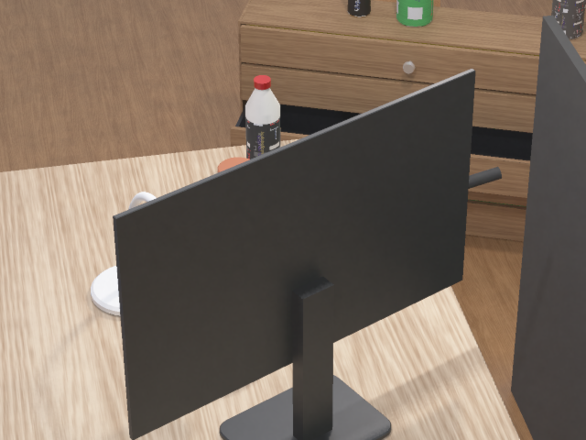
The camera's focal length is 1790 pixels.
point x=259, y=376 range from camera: 255cm
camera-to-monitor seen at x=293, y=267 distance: 248cm
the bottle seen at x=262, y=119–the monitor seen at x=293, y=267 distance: 73cm
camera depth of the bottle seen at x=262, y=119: 317cm
